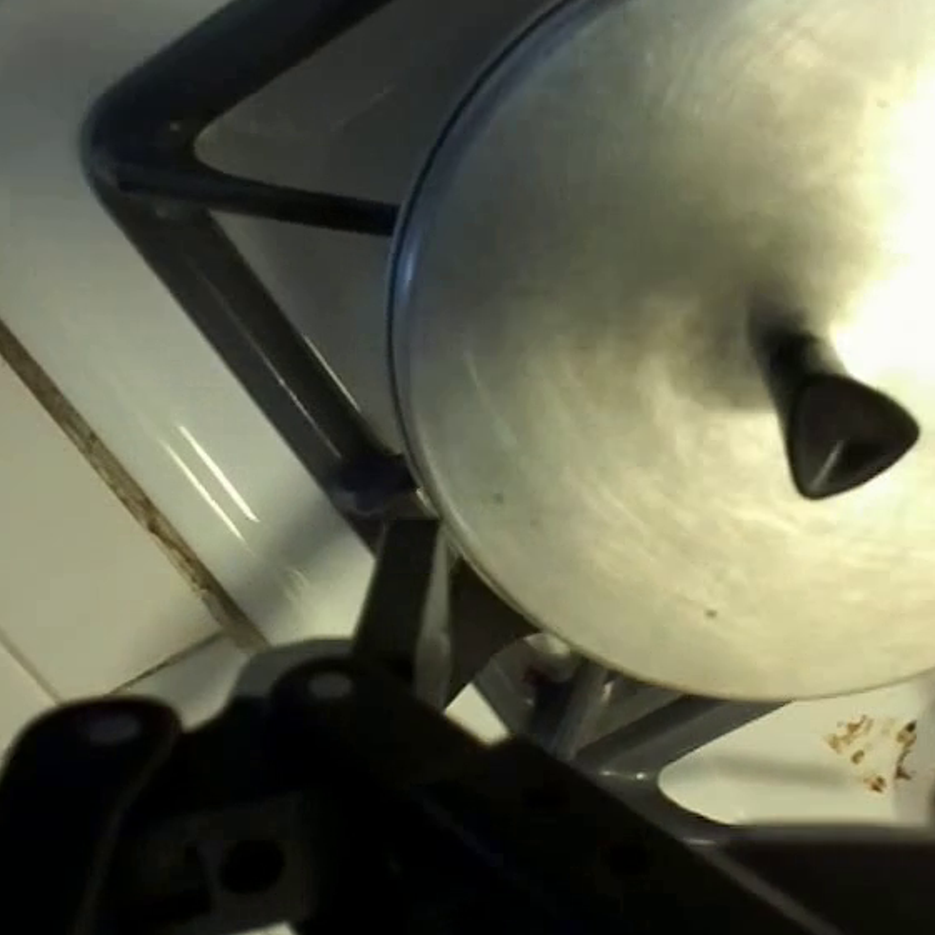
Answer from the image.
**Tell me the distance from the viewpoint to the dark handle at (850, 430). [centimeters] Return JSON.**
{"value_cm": 20.0}

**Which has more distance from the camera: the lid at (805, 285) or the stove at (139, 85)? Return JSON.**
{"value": "stove"}

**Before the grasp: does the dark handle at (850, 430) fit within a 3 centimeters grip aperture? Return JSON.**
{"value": true}

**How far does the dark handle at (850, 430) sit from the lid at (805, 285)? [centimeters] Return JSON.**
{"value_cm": 3.5}

